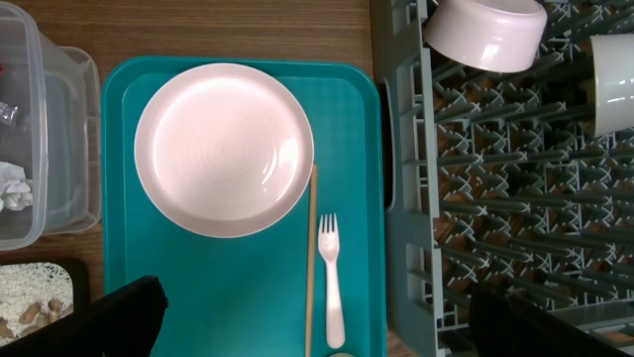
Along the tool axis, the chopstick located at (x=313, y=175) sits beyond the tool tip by 268 mm.
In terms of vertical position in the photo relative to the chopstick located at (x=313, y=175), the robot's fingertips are further down.
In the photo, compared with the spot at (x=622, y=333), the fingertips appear higher.
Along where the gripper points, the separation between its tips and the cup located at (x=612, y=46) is 292 mm.
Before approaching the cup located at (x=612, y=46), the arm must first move 309 mm to the right and 50 mm up.
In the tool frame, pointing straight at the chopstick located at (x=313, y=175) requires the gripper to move down.
